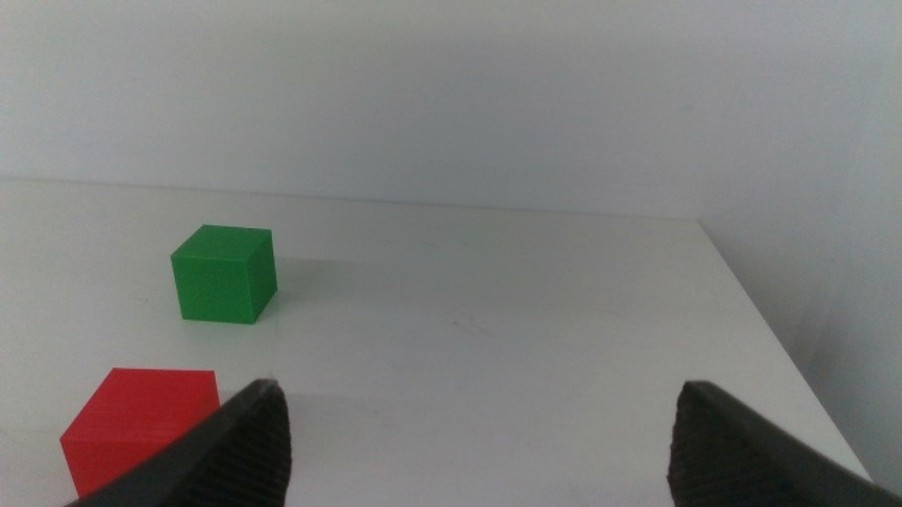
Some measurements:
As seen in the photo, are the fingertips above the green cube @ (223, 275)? no
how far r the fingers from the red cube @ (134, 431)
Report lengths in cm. 20.8 centimeters
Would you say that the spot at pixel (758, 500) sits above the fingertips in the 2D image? no
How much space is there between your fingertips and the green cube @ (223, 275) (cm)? 34.3 centimeters
